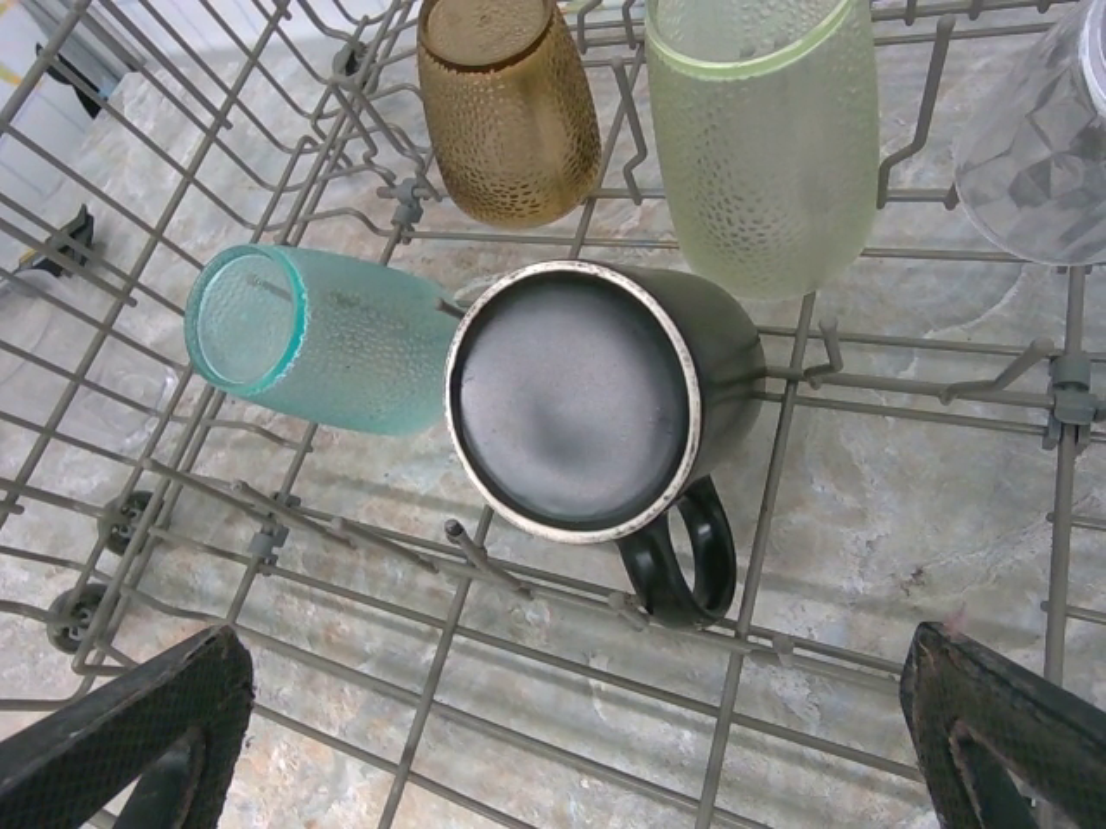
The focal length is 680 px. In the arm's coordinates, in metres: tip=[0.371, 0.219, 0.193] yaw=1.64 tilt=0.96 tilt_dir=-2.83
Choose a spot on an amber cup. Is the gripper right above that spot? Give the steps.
Amber cup: pixel (507, 104)
Spot straight below the gripper: (722, 712)
Gap right in the image ≈ -0.044 m
Gap up in the image ≈ 0.196 m
Image right, in the arm's axes = (cos(yaw), sin(yaw)) = (cos(1.64), sin(1.64)) = (-0.069, 0.998)
Image up, in the arm's axes = (-sin(yaw), cos(yaw)) = (-0.998, -0.069)
Move = gap right × image right + gap up × image up = -0.044 × (-0.069, 0.998) + 0.196 × (-0.998, -0.069) = (-0.193, -0.057) m
Target = tip + move = (0.371, 0.219) + (-0.193, -0.057) = (0.178, 0.162) m
Distance to move = √((-0.193)² + (-0.057)²) = 0.201 m
Lined up (within 0.02 m)? 0.201 ≥ 0.02, so no
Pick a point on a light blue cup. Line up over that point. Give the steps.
Light blue cup: pixel (329, 337)
Spot straight below the gripper: (722, 712)
Gap right in the image ≈ -0.113 m
Gap up in the image ≈ 0.119 m
Image right, in the arm's axes = (cos(yaw), sin(yaw)) = (cos(1.64), sin(1.64)) = (-0.069, 0.998)
Image up, in the arm's axes = (-sin(yaw), cos(yaw)) = (-0.998, -0.069)
Move = gap right × image right + gap up × image up = -0.113 × (-0.069, 0.998) + 0.119 × (-0.998, -0.069) = (-0.111, -0.121) m
Target = tip + move = (0.371, 0.219) + (-0.111, -0.121) = (0.260, 0.098) m
Distance to move = √((-0.111)² + (-0.121)²) = 0.164 m
Lined up to begin with (within 0.02 m)? 0.164 ≥ 0.02, so no
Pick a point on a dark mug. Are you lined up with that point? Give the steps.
Dark mug: pixel (588, 396)
Spot straight below the gripper: (722, 712)
Gap right in the image ≈ -0.017 m
Gap up in the image ≈ 0.076 m
Image right, in the arm's axes = (cos(yaw), sin(yaw)) = (cos(1.64), sin(1.64)) = (-0.069, 0.998)
Image up, in the arm's axes = (-sin(yaw), cos(yaw)) = (-0.998, -0.069)
Move = gap right × image right + gap up × image up = -0.017 × (-0.069, 0.998) + 0.076 × (-0.998, -0.069) = (-0.075, -0.022) m
Target = tip + move = (0.371, 0.219) + (-0.075, -0.022) = (0.296, 0.197) m
Distance to move = √((-0.075)² + (-0.022)²) = 0.078 m
Lined up (within 0.02 m)? 0.078 ≥ 0.02, so no
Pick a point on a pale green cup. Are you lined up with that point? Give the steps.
Pale green cup: pixel (761, 132)
Spot straight below the gripper: (722, 712)
Gap right in the image ≈ 0.039 m
Gap up in the image ≈ 0.148 m
Image right, in the arm's axes = (cos(yaw), sin(yaw)) = (cos(1.64), sin(1.64)) = (-0.069, 0.998)
Image up, in the arm's axes = (-sin(yaw), cos(yaw)) = (-0.998, -0.069)
Move = gap right × image right + gap up × image up = 0.039 × (-0.069, 0.998) + 0.148 × (-0.998, -0.069) = (-0.150, 0.029) m
Target = tip + move = (0.371, 0.219) + (-0.150, 0.029) = (0.221, 0.248) m
Distance to move = √((-0.150)² + 0.029²) = 0.153 m
Lined up (within 0.02 m)? 0.153 ≥ 0.02, so no
